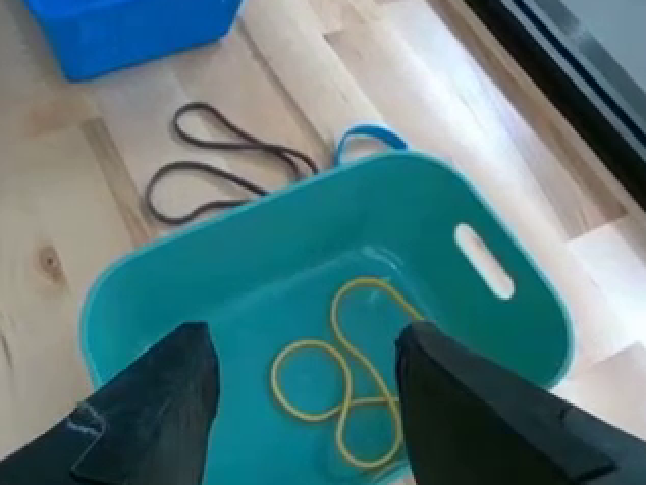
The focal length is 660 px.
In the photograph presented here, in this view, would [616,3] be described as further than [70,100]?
Yes

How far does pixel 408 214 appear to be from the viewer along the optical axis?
10.94 inches

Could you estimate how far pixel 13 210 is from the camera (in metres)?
0.278

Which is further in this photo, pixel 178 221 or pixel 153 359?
pixel 178 221

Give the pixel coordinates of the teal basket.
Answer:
(217,329)

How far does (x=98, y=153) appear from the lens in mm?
302

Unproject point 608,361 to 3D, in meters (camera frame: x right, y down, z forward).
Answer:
(0.123, 0.052, 0.302)

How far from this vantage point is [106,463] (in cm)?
6.0

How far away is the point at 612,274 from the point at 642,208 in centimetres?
4.7

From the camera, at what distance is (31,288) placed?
26.3 cm

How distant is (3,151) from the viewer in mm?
292

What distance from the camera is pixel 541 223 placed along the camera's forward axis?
13.10 inches

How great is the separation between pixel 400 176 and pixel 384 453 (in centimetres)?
10.6

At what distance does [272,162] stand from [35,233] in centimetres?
11.4

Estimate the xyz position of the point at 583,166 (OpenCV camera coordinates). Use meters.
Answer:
(0.133, -0.039, 0.357)

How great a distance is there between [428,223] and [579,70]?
0.156 metres

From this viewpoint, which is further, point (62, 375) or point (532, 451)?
point (62, 375)

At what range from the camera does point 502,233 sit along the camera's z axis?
0.251 meters
